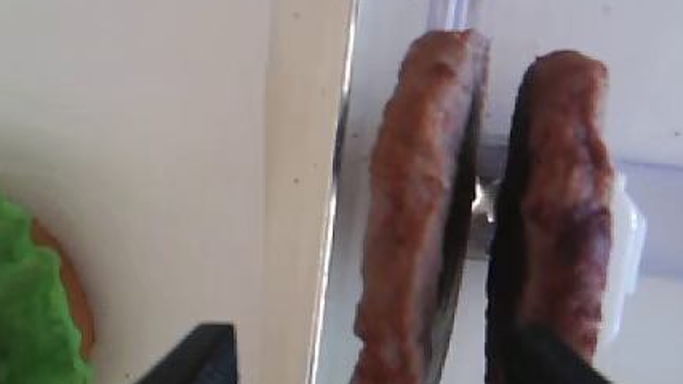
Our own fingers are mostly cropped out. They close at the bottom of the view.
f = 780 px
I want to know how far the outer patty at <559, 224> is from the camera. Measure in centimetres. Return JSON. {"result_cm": 13.8}
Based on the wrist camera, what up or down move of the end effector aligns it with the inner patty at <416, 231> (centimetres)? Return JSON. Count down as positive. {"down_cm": -1.3}
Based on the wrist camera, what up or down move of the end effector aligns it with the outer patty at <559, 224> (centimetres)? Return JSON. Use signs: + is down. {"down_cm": -1.6}
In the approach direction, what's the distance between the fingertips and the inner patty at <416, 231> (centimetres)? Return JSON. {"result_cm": 2.8}
